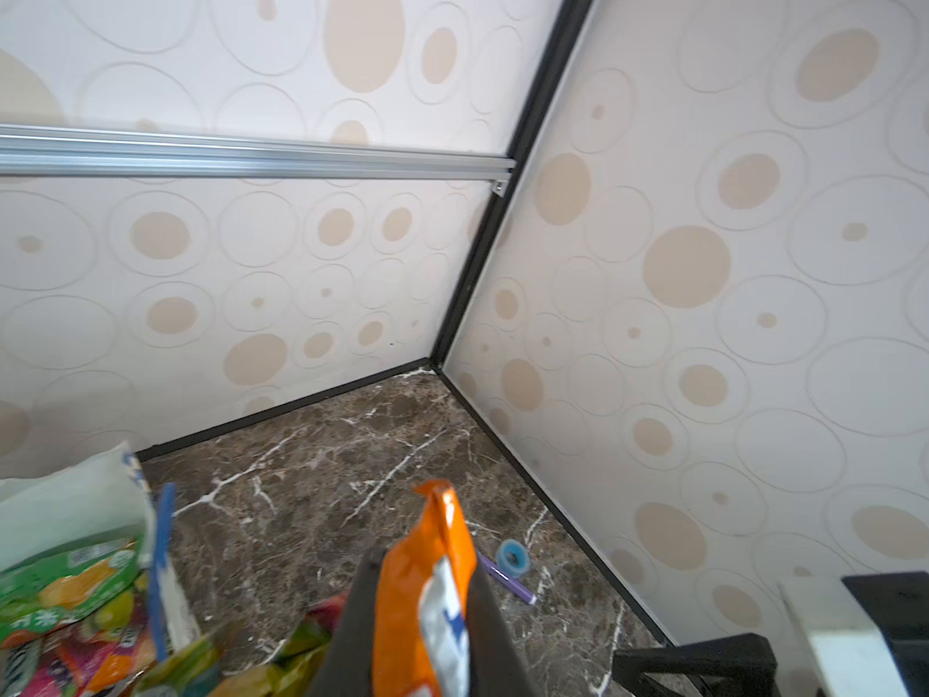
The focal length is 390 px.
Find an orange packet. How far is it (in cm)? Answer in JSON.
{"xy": [420, 647], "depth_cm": 6.3}
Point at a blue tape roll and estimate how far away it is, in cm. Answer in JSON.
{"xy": [513, 560], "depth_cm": 62.0}
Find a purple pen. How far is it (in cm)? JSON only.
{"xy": [529, 596], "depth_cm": 58.3}
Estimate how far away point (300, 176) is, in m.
0.473
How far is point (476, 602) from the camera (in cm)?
7.0
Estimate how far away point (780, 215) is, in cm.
44.9
